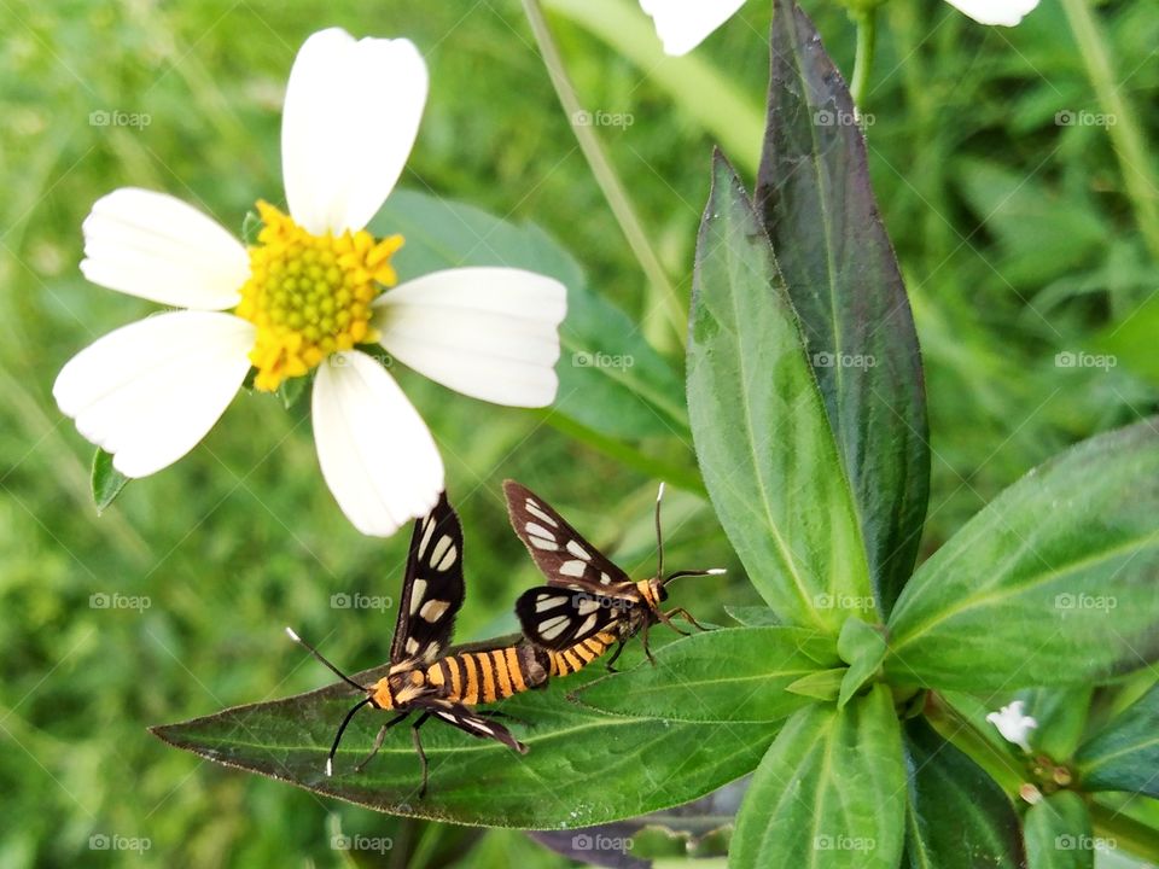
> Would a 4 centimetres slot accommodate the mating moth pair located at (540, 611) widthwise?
Yes
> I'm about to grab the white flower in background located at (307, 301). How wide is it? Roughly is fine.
3 centimetres
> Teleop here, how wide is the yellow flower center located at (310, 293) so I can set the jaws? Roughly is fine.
1 centimetre
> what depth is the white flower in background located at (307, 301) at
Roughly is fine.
12 centimetres
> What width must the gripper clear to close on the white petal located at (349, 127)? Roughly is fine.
1 centimetre
